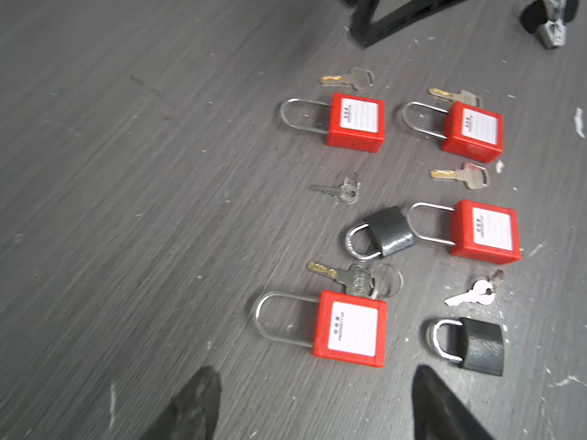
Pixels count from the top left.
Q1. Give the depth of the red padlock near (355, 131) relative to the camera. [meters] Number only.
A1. 0.256

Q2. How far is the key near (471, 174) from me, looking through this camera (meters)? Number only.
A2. 0.278

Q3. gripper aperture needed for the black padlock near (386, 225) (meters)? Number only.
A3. 0.031

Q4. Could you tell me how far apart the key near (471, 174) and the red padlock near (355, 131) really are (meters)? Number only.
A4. 0.112

